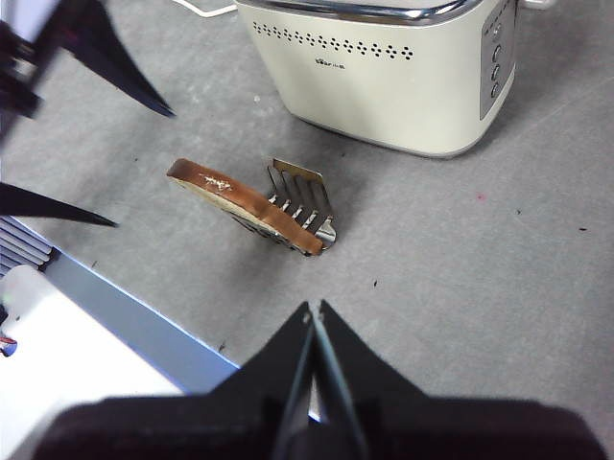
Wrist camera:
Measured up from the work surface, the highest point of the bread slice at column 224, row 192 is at 16.8cm.
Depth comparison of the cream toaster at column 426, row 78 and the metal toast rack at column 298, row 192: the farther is the metal toast rack.
